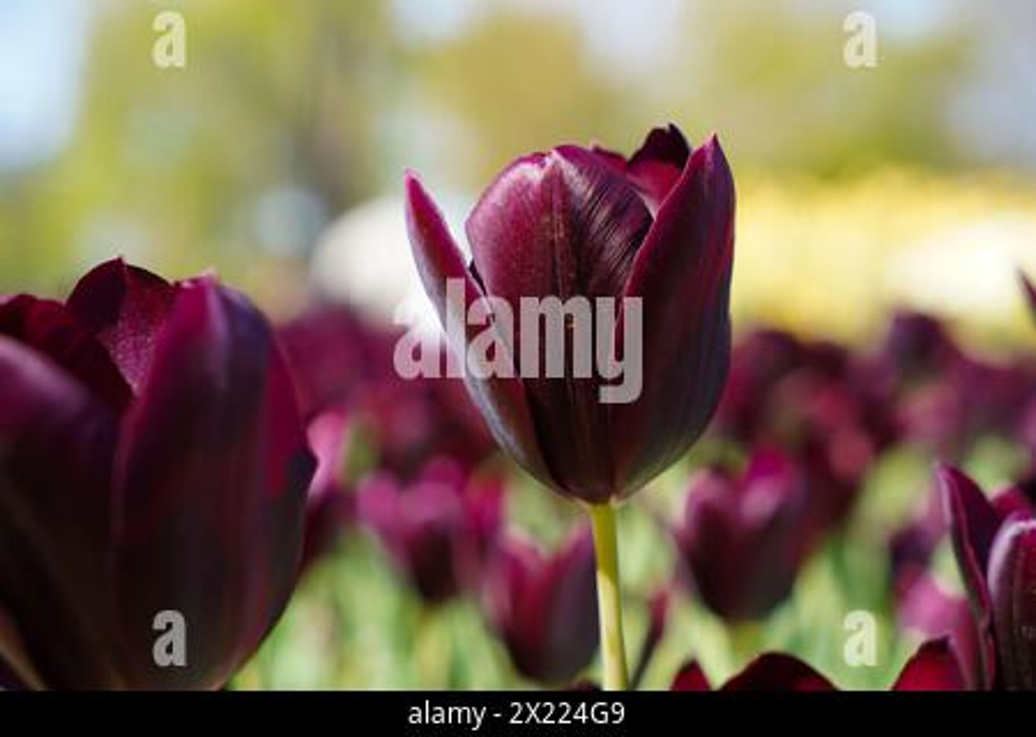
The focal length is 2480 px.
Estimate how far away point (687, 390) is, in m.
0.431
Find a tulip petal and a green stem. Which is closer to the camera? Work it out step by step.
Tulip petal: pixel (208, 491), depth: about 37.7 cm
Green stem: pixel (608, 597), depth: about 42.8 cm
Comparison: 37.7 < 42.8
Answer: tulip petal
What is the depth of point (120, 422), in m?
0.384
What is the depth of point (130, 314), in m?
0.412
